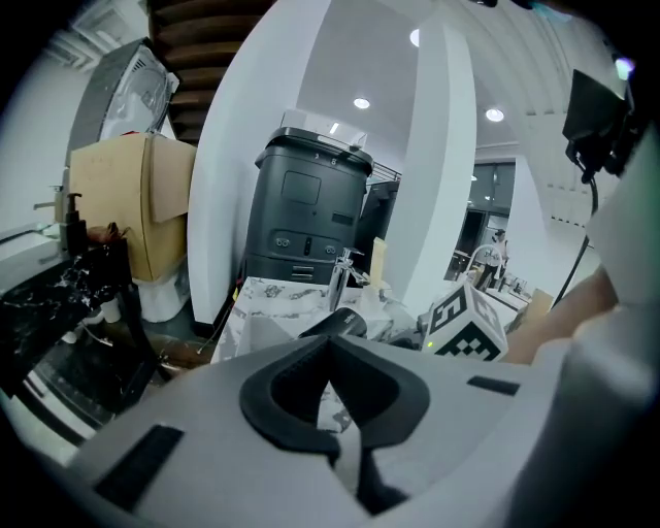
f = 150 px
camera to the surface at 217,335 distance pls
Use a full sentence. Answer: The surface at 217,335 sits 0.67 m from the camera.
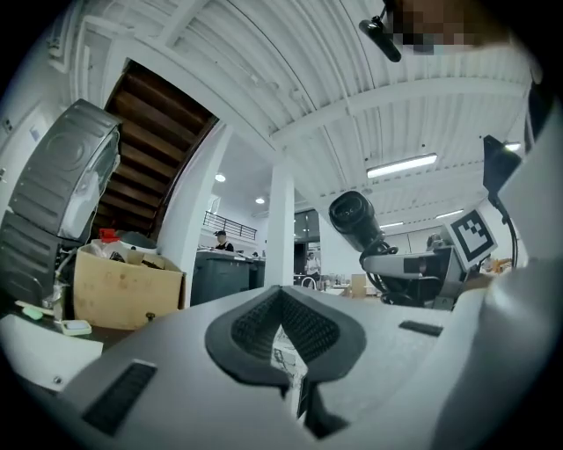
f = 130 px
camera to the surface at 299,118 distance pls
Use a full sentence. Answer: The surface at 299,118 sits 1.36 m from the camera.
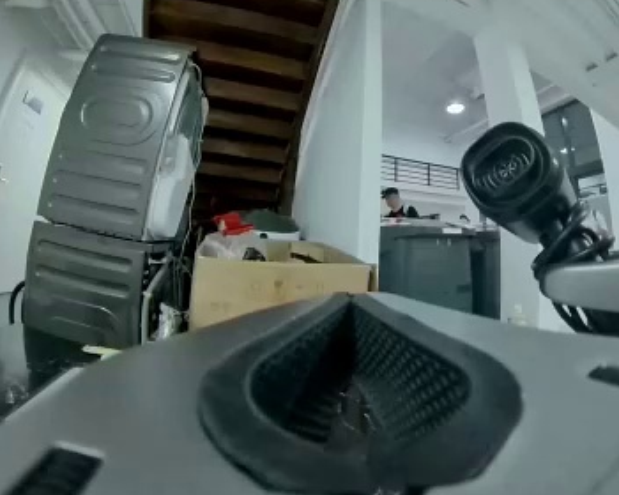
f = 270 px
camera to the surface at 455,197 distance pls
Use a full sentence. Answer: The surface at 455,197 sits 6.81 m from the camera.
